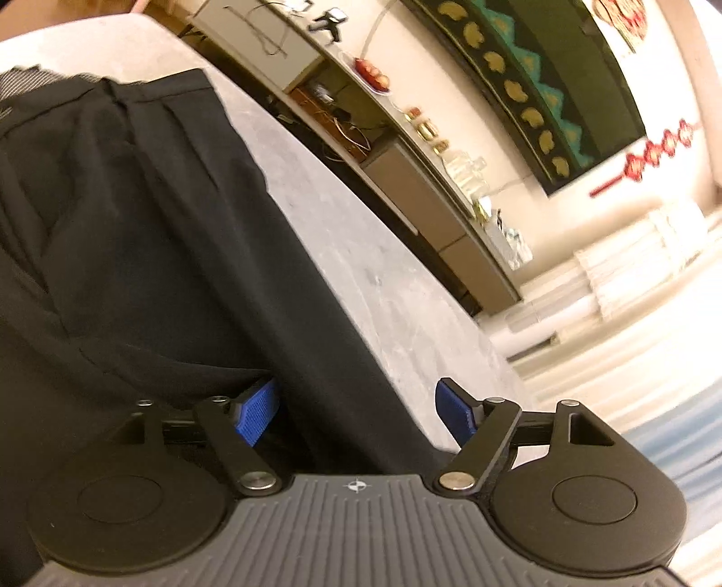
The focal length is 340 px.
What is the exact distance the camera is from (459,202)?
4.826 ft

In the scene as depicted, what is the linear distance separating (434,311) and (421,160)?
1.118 meters

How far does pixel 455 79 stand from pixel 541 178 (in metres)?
0.674

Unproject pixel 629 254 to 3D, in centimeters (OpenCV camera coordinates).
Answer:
(152.0, -27.1, 138.9)

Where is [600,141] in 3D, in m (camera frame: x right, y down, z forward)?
(1.291, -0.853, 1.261)

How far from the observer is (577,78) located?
1082 mm

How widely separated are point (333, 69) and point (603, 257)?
5.592ft

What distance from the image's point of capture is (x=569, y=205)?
1.634 meters

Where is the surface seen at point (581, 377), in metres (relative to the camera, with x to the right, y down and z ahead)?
(1.304, 0.420, 1.584)

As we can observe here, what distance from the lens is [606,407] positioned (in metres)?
1.385

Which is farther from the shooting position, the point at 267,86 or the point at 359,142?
the point at 359,142

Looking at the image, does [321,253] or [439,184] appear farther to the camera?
[439,184]

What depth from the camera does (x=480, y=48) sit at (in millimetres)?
1110

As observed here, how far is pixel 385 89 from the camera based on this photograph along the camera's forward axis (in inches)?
50.65

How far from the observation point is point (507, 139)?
4.825ft

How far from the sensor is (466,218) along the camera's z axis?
150.6 cm

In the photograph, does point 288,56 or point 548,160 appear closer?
point 288,56

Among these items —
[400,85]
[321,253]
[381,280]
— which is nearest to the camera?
[321,253]

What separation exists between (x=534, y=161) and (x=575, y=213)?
49.8 cm

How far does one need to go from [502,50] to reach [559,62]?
29.8 cm

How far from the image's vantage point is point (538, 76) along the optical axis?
113.4 cm

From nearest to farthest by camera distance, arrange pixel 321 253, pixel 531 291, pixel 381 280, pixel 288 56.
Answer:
pixel 321 253, pixel 381 280, pixel 288 56, pixel 531 291

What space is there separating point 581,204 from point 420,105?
3.649 feet
